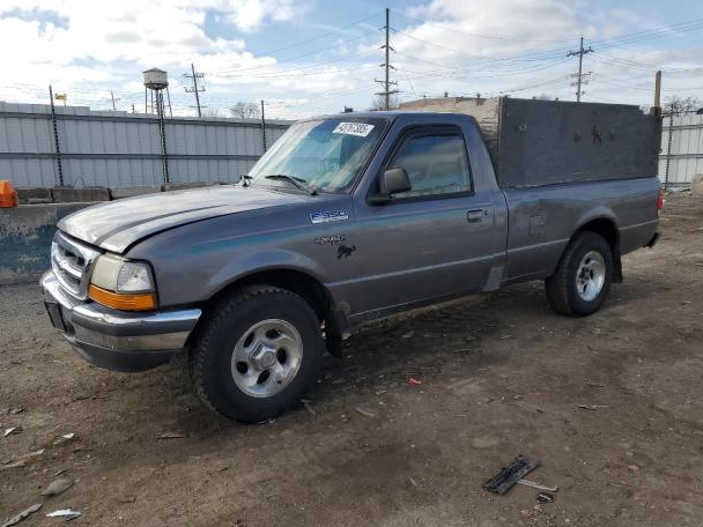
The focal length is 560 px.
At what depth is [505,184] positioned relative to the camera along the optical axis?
480cm

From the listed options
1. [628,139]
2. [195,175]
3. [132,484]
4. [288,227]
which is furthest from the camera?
[195,175]

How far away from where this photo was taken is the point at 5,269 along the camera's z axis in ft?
23.2

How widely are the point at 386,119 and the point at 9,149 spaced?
15401 mm

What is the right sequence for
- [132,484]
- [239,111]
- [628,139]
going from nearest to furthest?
[132,484] < [628,139] < [239,111]

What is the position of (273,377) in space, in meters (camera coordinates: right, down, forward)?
(-0.51, 0.74, 3.62)

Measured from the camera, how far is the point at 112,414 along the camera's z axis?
374 cm

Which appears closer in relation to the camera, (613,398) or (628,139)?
(613,398)

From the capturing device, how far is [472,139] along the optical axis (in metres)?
4.63

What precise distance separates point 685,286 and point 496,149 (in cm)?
403

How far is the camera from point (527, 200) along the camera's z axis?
491 centimetres

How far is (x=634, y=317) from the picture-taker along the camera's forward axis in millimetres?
5811

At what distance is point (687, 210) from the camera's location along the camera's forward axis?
15800mm

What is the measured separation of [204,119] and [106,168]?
11.7 ft

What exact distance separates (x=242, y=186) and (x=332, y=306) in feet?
4.46

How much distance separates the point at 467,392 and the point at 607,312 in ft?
9.06

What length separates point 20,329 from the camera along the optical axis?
5373 mm

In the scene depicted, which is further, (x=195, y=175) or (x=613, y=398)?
(x=195, y=175)

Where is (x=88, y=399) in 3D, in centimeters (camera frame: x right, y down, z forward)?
(-186, 96, 395)

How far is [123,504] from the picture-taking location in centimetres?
278

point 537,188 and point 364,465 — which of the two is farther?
point 537,188

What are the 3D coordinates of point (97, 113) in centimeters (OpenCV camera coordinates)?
(-782, -462, 1722)

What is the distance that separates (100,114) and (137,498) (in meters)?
16.9
